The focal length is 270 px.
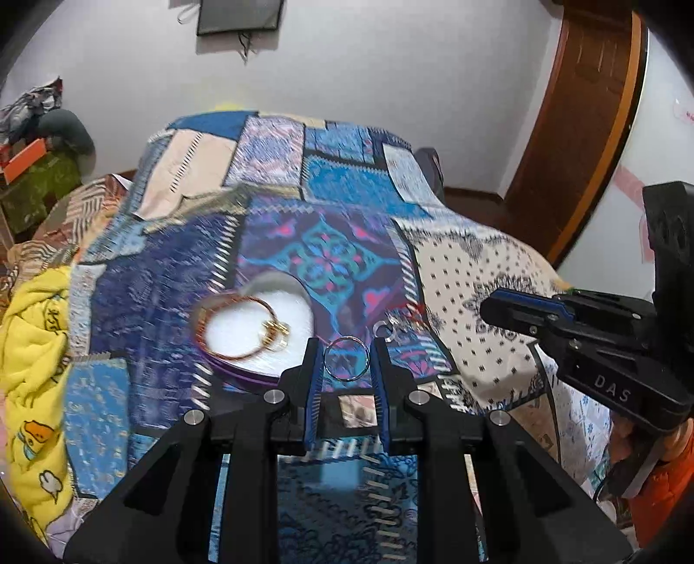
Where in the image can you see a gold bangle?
(236, 326)

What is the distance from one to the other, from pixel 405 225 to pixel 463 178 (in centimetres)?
181.4

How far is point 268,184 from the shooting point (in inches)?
19.51

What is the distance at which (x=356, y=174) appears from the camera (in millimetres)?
623

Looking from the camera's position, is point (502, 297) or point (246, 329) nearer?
point (502, 297)

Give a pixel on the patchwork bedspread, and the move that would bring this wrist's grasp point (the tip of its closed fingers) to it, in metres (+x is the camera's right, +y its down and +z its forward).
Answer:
(456,260), offset (0.143, -0.060, 0.203)

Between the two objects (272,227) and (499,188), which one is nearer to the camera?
(272,227)

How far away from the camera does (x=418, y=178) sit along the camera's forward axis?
2.262 ft

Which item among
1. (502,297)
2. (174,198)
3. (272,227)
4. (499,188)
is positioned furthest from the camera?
(499,188)

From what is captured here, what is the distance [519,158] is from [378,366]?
2317 millimetres

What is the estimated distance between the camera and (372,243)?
30.7 centimetres

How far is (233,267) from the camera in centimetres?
25.3

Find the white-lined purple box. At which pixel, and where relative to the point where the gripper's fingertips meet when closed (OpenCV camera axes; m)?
(260, 334), offset (-0.065, 0.006, 0.057)

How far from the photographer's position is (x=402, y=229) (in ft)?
1.16

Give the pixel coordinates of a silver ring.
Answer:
(347, 358)

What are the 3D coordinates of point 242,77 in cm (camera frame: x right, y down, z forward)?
(-53.0, -101.0, 97.1)

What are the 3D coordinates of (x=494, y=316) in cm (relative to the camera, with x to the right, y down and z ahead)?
(8.8, 2.3, 14.3)

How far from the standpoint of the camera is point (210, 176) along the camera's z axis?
48.4 cm

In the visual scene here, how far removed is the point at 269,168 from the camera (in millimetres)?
544

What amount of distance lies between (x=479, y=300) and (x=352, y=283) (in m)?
0.16

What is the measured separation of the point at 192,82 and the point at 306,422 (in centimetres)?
152.7
